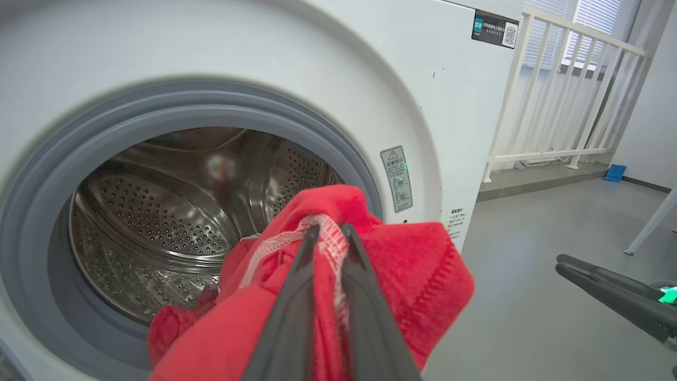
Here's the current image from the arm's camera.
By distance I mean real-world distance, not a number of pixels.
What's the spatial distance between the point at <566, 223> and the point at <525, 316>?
I'd say 75.3cm.

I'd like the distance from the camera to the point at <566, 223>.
It's roughly 121.0cm from the lens.

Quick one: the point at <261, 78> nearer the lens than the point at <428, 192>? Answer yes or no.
yes

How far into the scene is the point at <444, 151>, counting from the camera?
Maybe 26.3cm.

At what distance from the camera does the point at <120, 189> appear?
The point at <120, 189> sits about 43.6cm away.

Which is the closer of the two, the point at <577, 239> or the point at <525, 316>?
That would be the point at <525, 316>.

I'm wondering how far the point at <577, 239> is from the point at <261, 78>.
Around 146.0cm.

